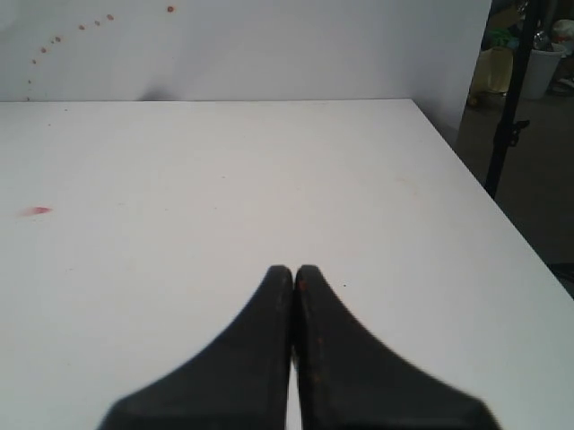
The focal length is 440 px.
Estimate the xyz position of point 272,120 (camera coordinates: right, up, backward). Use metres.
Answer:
(-0.022, 0.116, -0.656)

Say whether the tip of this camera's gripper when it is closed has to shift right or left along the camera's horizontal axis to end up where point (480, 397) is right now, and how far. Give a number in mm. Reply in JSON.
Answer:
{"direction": "right", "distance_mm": 124}

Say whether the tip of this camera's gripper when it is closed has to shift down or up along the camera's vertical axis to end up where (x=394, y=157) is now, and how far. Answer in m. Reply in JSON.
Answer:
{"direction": "up", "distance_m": 0.087}

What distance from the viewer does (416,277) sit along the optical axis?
38.5 centimetres

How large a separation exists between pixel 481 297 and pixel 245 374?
348mm

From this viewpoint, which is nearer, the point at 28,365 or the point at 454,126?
the point at 28,365

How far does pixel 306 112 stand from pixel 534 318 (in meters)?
0.438

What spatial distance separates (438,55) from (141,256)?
1.771ft

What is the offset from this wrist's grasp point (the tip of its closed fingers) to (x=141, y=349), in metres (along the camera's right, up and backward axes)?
(-0.105, -0.074, -0.195)

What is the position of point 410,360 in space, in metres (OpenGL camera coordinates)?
(0.087, -0.115, -0.313)

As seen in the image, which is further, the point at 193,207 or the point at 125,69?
the point at 125,69

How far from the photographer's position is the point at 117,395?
0.286 m

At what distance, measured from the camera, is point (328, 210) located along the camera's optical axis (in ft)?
1.528

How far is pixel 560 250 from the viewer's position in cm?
168.3

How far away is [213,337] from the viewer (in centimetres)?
32.6

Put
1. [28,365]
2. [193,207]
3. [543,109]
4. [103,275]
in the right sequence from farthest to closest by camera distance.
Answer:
[543,109]
[193,207]
[103,275]
[28,365]

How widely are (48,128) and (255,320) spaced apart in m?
0.623

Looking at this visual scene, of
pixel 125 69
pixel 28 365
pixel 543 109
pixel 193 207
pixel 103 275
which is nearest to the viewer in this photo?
pixel 28 365

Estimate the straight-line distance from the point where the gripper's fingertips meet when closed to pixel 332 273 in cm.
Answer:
27.0

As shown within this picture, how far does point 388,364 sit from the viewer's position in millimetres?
70

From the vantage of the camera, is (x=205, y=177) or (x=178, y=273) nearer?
(x=178, y=273)

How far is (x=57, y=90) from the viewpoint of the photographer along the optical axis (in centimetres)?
68.0

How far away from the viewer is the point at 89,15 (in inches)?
24.45

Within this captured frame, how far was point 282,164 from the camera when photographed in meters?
0.547

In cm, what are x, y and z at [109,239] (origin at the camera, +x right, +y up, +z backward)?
(-16.6, -3.9, -41.7)

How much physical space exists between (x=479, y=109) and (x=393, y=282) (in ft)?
9.327

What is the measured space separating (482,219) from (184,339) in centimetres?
32.0
